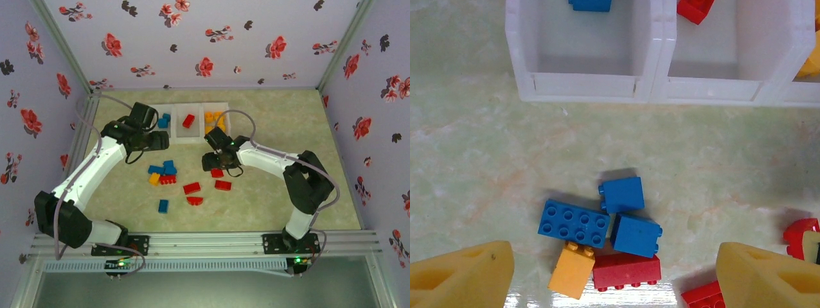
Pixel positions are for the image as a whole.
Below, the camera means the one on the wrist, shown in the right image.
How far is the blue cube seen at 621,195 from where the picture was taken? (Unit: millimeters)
approximately 262 millimeters
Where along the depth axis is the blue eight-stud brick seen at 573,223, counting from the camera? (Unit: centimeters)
approximately 25.2 centimeters
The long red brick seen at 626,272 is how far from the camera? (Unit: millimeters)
approximately 244 millimeters
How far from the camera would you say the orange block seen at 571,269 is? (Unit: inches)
approximately 9.4 inches
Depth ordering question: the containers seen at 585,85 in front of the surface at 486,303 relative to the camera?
nope
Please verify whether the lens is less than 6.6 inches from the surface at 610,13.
nope
